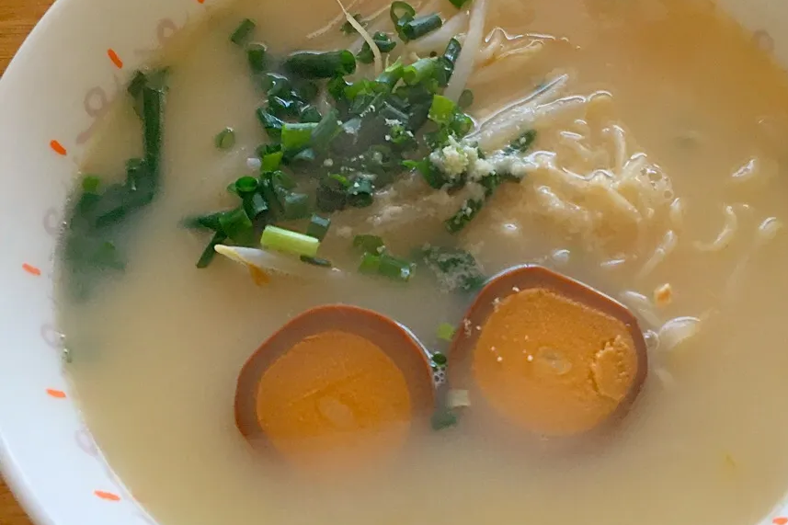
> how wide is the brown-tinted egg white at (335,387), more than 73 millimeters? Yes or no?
no
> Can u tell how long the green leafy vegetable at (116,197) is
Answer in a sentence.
At its longest, the green leafy vegetable at (116,197) measures roughly 55 millimeters.
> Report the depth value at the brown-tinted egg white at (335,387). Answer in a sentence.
The estimated depth of the brown-tinted egg white at (335,387) from the camera is 293 millimeters.
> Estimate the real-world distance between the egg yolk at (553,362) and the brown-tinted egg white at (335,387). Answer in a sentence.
The real-world distance between the egg yolk at (553,362) and the brown-tinted egg white at (335,387) is approximately 46 millimeters.
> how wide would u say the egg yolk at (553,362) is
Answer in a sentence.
The real-world width of the egg yolk at (553,362) is close to 34 millimeters.
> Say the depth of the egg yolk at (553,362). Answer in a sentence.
The camera sees the egg yolk at (553,362) at a depth of 295 millimeters.
